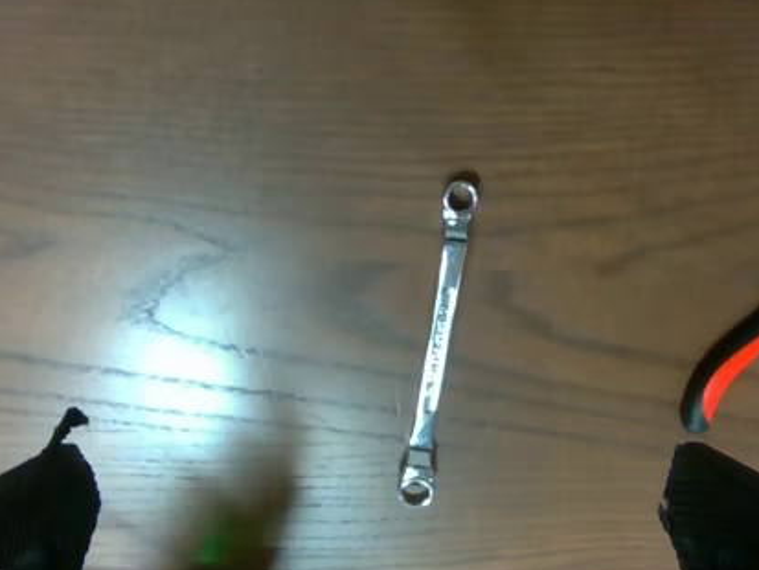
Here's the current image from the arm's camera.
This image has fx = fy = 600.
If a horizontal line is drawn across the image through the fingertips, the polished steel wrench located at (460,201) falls above it.
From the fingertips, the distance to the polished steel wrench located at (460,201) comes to 19.6 centimetres.
